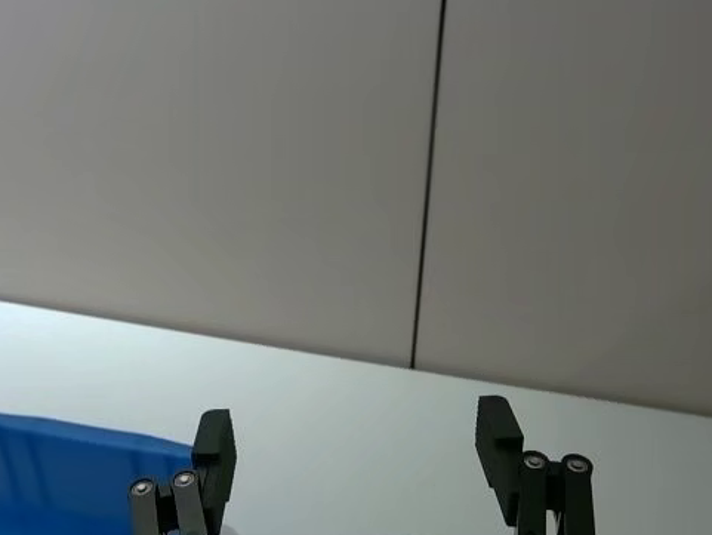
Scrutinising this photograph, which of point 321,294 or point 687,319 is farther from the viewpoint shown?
point 321,294

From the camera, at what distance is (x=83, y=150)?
1.865 feet

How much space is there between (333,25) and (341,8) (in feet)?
0.048

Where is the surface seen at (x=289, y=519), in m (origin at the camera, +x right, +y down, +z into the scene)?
(-0.046, 0.172, 0.394)

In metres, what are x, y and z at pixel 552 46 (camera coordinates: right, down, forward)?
(0.146, -0.164, 0.438)

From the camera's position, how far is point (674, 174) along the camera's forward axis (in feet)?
1.473

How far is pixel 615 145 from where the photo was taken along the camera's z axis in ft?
1.484

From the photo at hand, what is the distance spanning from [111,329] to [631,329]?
0.507m

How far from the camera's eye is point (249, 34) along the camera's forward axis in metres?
0.490

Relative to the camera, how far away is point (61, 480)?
1.228ft

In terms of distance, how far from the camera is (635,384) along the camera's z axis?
52.3cm

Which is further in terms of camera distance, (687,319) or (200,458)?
(687,319)

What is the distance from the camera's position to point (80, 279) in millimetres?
631

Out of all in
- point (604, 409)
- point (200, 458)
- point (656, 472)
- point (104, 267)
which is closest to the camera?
point (200, 458)

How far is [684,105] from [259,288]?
15.47 inches

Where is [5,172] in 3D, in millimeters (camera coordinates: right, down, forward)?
(-369, -100, 599)

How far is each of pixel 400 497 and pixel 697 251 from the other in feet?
0.987

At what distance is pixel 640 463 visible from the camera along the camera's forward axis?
0.454m

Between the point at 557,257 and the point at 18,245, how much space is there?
561 mm

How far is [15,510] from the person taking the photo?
1.262 ft

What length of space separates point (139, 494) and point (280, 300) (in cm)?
43.9

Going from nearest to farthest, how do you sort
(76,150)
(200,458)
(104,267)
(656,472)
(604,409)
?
(200,458) < (656,472) < (604,409) < (76,150) < (104,267)

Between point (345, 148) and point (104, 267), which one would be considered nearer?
point (345, 148)
